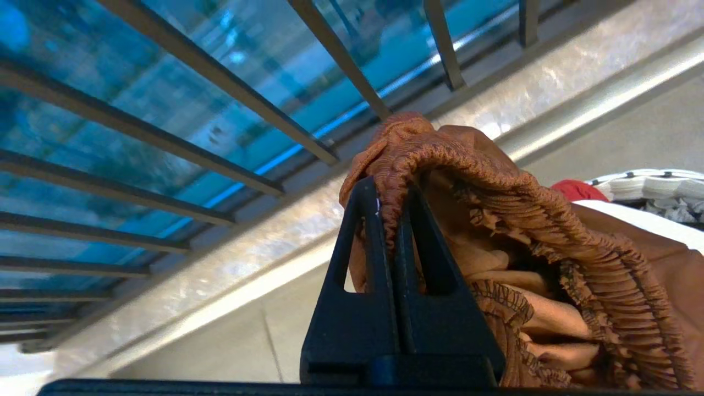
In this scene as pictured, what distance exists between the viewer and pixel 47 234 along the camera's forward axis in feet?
1.79

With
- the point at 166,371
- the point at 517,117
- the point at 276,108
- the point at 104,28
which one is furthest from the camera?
the point at 166,371

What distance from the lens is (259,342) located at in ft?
3.40

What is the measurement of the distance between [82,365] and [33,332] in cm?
14.0

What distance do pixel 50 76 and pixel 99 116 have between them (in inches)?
2.13

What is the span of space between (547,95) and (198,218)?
2.180 ft

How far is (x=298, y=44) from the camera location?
0.45 metres

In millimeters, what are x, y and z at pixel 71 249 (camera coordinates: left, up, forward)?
(502, -90, 648)

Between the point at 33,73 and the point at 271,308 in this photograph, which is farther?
the point at 271,308

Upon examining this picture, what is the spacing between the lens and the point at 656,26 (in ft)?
1.88

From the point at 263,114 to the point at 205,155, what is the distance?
0.12 meters

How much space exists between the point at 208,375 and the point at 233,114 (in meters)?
0.91

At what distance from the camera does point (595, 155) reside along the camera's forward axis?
0.81m

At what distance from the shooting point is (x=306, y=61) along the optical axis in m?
0.48

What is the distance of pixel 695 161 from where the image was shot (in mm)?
730

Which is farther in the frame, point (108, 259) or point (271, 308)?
point (271, 308)

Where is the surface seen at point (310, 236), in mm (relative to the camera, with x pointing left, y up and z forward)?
(79, -75, 741)

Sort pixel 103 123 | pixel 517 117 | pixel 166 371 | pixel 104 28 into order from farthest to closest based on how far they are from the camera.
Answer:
pixel 166 371 > pixel 517 117 > pixel 103 123 > pixel 104 28

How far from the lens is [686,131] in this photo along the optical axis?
74.7cm

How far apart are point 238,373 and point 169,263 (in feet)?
1.45

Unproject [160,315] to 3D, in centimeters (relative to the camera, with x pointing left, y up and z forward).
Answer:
(44.6, -27.3, 84.6)

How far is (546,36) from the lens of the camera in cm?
59.5

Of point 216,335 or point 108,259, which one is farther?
point 216,335
